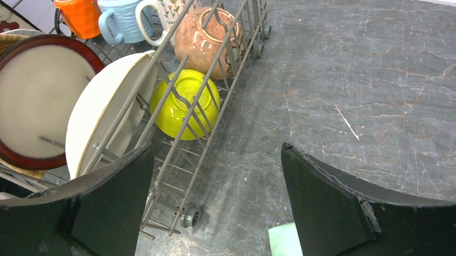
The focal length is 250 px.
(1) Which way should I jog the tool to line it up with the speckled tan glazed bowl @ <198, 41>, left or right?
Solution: left
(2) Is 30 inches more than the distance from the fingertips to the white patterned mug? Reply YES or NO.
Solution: YES
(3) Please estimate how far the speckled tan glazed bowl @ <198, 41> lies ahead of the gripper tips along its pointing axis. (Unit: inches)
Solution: 9.9
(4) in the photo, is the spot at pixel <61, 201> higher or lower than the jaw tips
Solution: lower
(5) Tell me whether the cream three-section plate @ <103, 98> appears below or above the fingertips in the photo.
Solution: above
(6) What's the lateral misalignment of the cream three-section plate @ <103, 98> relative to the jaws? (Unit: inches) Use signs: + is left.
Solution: +4.3
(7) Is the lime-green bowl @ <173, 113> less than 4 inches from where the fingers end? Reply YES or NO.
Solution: NO
